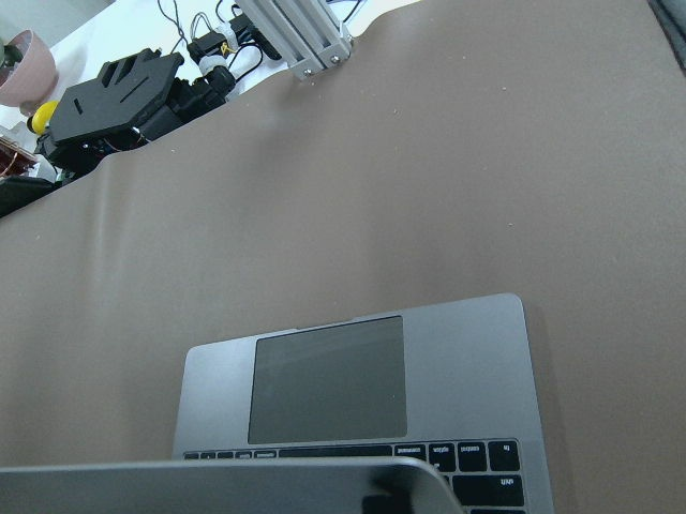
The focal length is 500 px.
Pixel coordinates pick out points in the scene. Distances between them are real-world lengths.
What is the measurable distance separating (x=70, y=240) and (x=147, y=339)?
0.833 feet

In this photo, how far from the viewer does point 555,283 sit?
12.89 inches

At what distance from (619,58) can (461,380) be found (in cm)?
26.4

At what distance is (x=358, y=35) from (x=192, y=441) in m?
0.43

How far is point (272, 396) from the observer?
0.40 meters

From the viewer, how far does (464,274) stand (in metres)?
0.36

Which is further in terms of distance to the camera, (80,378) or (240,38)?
(240,38)

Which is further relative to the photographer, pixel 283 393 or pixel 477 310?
pixel 283 393

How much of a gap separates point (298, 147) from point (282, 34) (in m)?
0.11

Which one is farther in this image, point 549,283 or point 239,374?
point 239,374

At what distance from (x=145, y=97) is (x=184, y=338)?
361 millimetres

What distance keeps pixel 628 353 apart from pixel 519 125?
189 millimetres

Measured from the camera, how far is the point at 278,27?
18.95 inches

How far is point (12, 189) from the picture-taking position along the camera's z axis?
765mm

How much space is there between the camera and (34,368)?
1.958ft

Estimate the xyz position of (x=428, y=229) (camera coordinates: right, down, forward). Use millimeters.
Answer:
(66, -20, 392)

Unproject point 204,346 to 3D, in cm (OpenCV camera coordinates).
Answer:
(-12.9, 8.4, 45.8)

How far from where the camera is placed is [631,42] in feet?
1.20

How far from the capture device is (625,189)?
0.33 meters

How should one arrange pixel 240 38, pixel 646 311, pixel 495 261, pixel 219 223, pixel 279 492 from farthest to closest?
pixel 240 38
pixel 219 223
pixel 495 261
pixel 646 311
pixel 279 492

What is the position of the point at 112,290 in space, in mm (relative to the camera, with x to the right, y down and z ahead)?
(-270, 41, 577)

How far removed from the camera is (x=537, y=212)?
1.156ft

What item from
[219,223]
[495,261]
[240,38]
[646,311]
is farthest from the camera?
[240,38]
